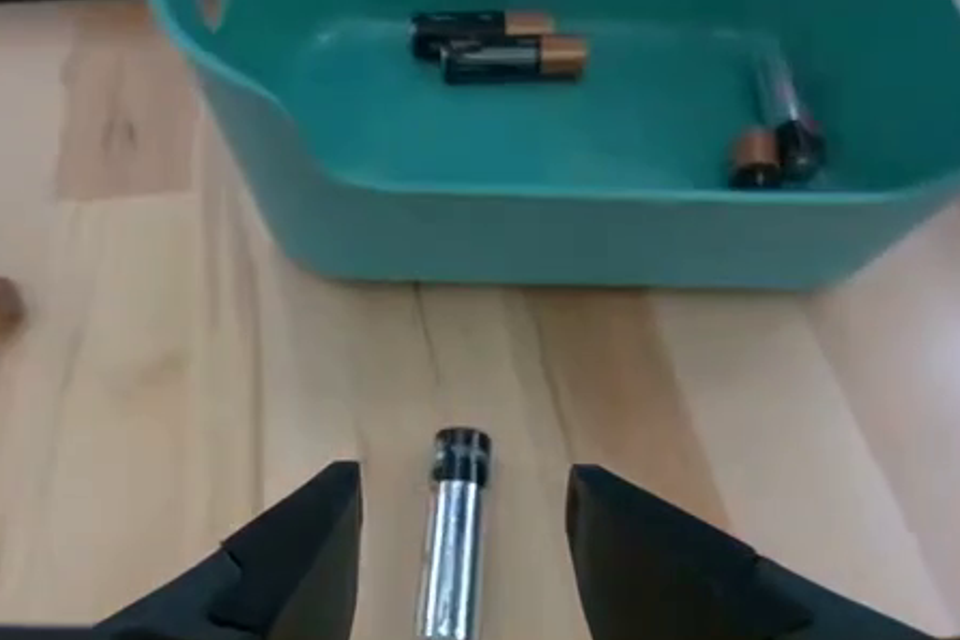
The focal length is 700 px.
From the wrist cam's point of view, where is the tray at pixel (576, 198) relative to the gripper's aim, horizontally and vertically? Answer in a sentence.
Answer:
Aiming the tool tip at the tray without moving forward requires 2.7 cm right and 4.0 cm up.
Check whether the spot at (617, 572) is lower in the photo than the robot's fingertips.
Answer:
Yes.
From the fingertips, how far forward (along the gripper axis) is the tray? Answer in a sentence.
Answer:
Measured along the approach axis, the fingertips are short of the tray by 6.2 cm.
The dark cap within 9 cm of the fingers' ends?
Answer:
Yes
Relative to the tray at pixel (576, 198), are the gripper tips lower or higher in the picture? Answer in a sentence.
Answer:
In the picture, the gripper tips appear lower than the tray at pixel (576, 198).
